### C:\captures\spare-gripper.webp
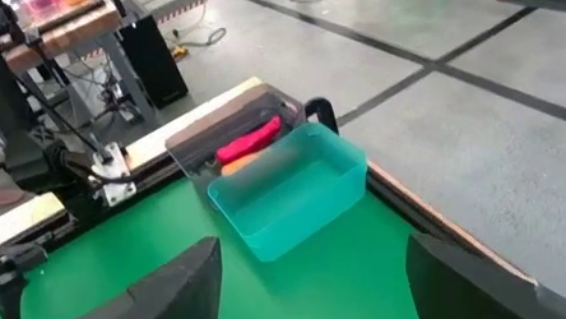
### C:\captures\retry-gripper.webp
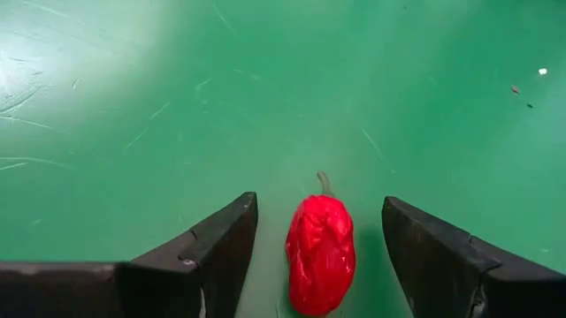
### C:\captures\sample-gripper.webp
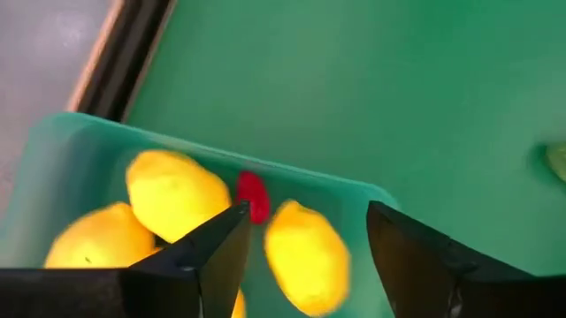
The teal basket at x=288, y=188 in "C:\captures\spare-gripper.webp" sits 613 millimetres from the camera.
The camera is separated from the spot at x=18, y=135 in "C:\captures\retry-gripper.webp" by 110 millimetres.
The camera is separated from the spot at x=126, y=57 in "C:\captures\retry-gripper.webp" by 145 millimetres.
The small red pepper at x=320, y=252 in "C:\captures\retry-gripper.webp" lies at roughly 88 millimetres from the camera.
